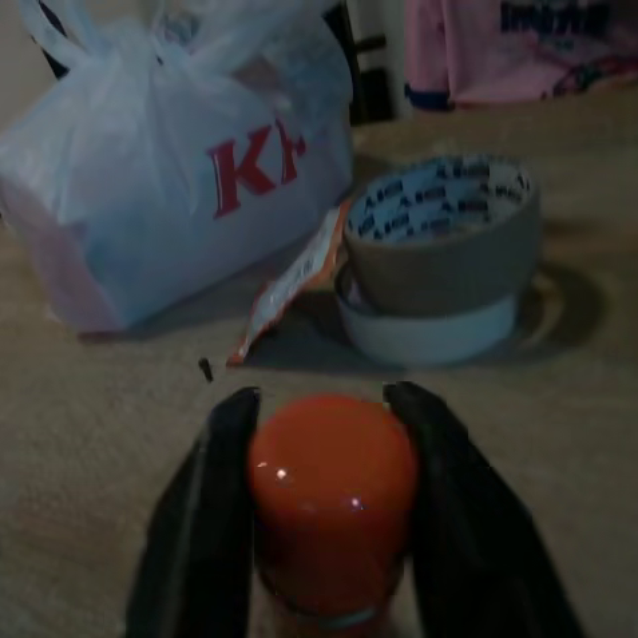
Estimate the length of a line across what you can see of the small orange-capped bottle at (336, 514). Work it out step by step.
True size ≈ 2.2 cm
Edges: (255, 509), (409, 520)
Size in pixels = √((409 - 255)² + (520 - 509)²) = 154 px
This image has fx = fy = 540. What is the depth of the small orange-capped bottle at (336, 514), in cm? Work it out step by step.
Distance = focal length · true size / size in pixels = 540 · 2.2 / 154 = 7.7 cm
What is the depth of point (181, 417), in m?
0.229
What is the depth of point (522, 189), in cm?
21.5
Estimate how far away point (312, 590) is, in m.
0.079
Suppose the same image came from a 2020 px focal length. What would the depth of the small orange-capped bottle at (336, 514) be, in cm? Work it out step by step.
Distance = focal length · true size / size in pixels = 2020 · 2.2 / 154 = 28.9 cm
